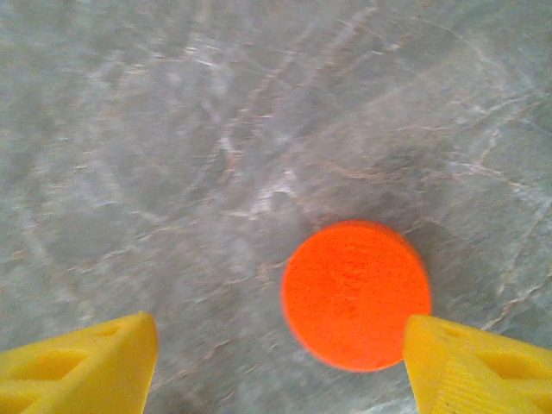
### How far is the spot at pixel (92, 371) from me, looking through this camera? Use a full sentence.
Judging by eye, the spot at pixel (92, 371) is 0.063 metres from the camera.

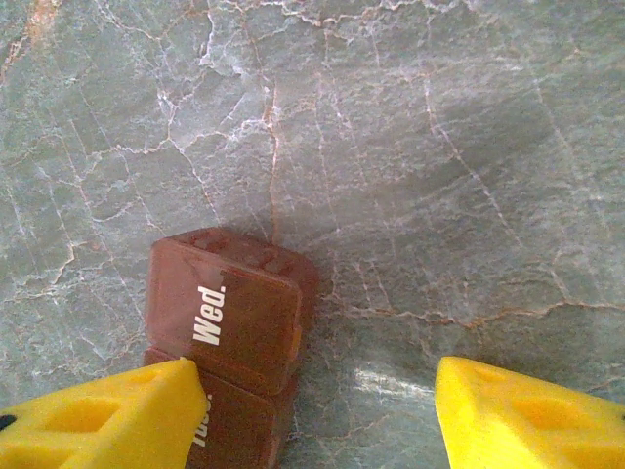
### How far is the spot at pixel (352, 18) from me, looking through this camera? Use a full sentence.
Judging by eye, the spot at pixel (352, 18) is 0.085 metres from the camera.

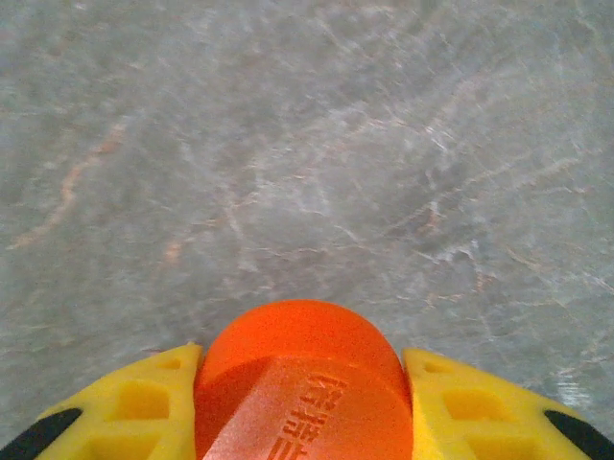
### How far is the spot at pixel (405, 380) from me, looking through this camera? Use a full sentence.
Judging by eye, the spot at pixel (405, 380) is 0.076 metres from the camera.

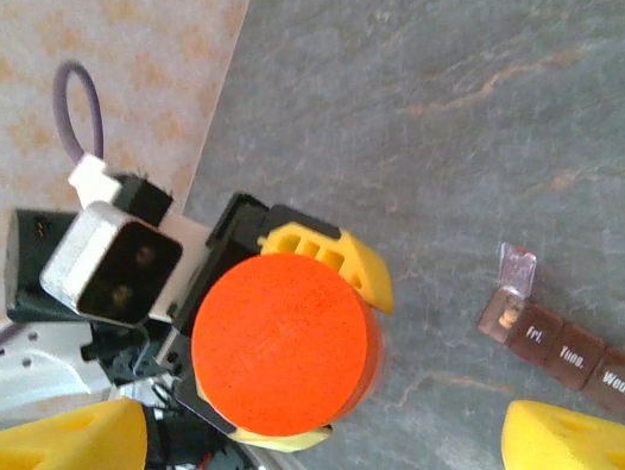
### How far is the spot at pixel (254, 269) from me, looking through this camera? Use a full sentence.
Judging by eye, the spot at pixel (254, 269) is 0.134 metres from the camera.

